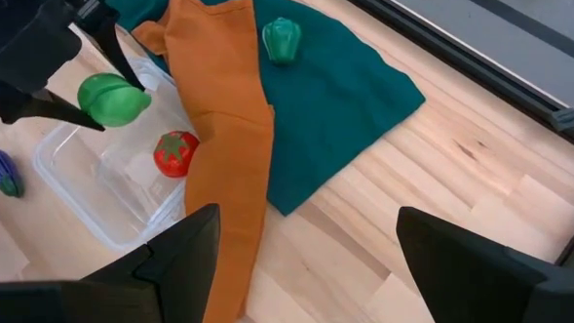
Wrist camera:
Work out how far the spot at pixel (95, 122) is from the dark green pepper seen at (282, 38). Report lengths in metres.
Estimated: 0.231 metres.
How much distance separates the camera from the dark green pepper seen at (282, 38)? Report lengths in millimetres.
390 millimetres.
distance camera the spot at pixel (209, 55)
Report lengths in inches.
Depth: 15.4 inches.
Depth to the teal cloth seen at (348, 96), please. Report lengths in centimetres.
Around 39.9 centimetres.
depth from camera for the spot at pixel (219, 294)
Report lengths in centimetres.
Its depth is about 31.3 centimetres.
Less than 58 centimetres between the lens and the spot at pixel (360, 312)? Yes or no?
yes
